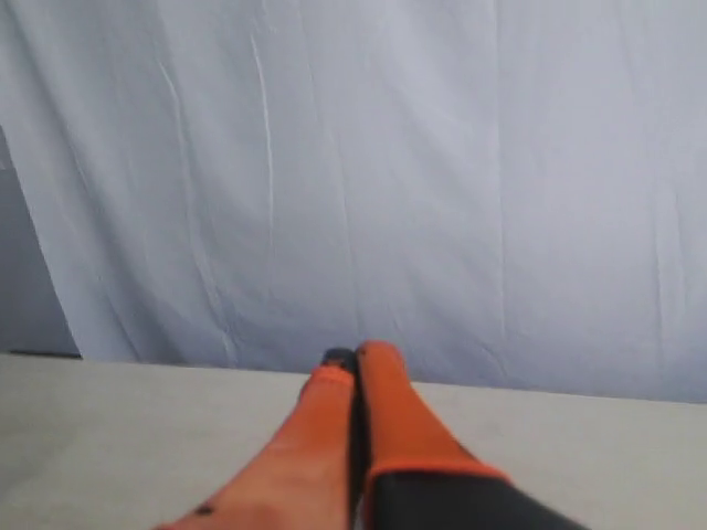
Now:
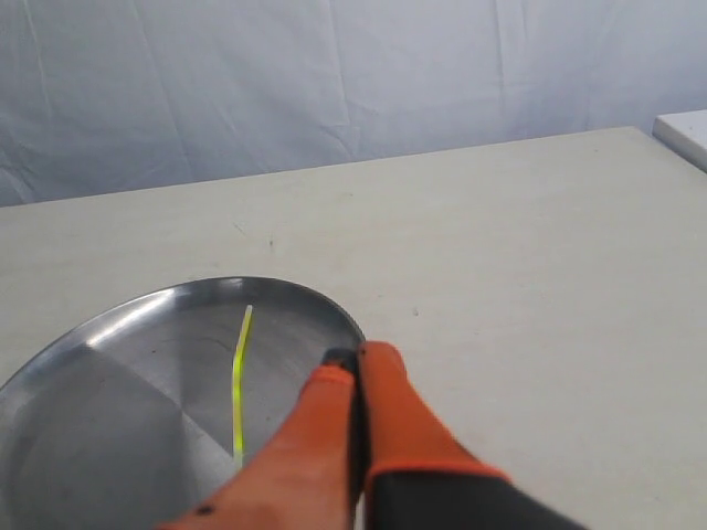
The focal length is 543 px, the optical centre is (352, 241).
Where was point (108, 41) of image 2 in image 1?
[322, 252]
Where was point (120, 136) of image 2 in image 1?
[313, 320]
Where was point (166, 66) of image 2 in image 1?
[360, 276]
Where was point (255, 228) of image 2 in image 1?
hidden
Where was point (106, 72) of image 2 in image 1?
[315, 273]
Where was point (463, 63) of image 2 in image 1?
[622, 315]
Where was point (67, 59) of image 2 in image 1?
[290, 260]
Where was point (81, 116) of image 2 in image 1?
[288, 301]
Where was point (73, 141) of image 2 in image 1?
[277, 318]
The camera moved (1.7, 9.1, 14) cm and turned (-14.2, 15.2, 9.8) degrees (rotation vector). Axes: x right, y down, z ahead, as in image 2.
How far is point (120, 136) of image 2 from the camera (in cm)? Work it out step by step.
In image 1: (313, 320)
Lens distortion: small
Without the rotation = (313, 320) rotated by (14.2, -15.2, -9.8) degrees = (166, 204)
Disparity in y = 204 - 136 = 68 px
Pixels from centre = 204 - 241 = -37 px
Depth = (focal length · move down - pixels from centre · move ahead) / disparity = (543 · 9.1 - (-37) · 14) / 68 = (4941.3 - (-518)) / 68 = 5459.3 / 68 = 80.3 cm
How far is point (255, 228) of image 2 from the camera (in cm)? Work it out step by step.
In image 1: hidden, so can't triangulate
Estimated depth ≈ 58.3 cm
